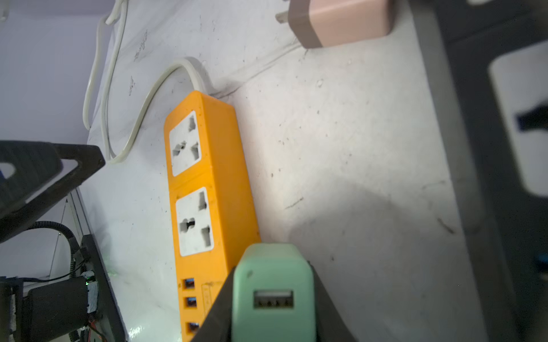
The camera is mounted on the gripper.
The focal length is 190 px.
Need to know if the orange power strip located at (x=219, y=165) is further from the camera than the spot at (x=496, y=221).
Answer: yep
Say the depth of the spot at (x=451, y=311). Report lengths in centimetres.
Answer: 7.2 centimetres
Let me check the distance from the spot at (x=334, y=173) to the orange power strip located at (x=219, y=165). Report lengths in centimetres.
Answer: 6.7 centimetres
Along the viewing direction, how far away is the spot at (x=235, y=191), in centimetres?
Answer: 12.2 centimetres
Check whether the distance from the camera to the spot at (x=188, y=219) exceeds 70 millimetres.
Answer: yep
